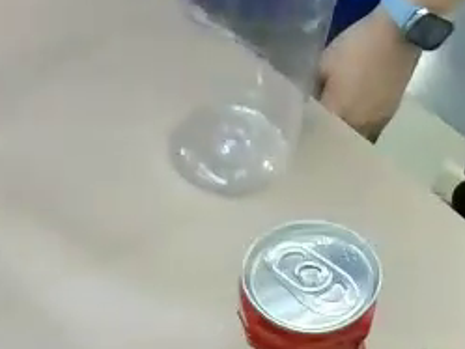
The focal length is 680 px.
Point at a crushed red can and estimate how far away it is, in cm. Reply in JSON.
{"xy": [310, 331], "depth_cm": 22.8}
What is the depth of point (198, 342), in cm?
35.1
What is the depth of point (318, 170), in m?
0.433
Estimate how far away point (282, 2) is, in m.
0.308
